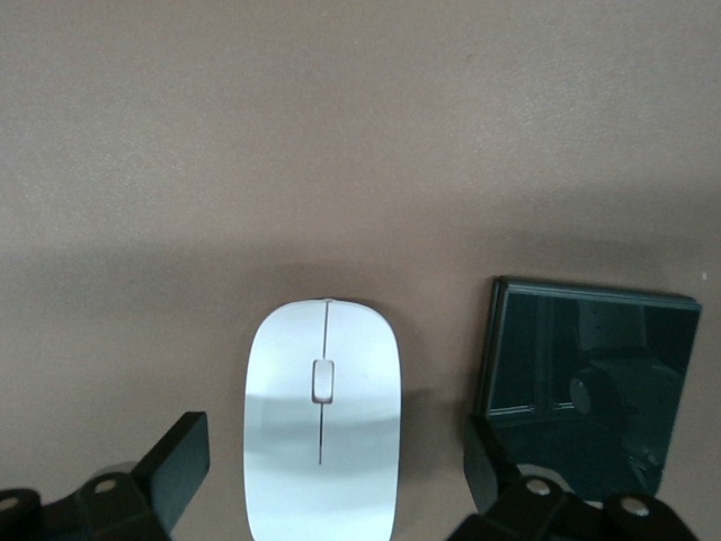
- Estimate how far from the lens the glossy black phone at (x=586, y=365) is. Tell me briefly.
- The depth is 15.8 centimetres.
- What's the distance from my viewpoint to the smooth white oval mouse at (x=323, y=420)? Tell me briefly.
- About 15.2 centimetres from the camera.
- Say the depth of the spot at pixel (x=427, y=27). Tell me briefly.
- Depth: 15.3 centimetres.
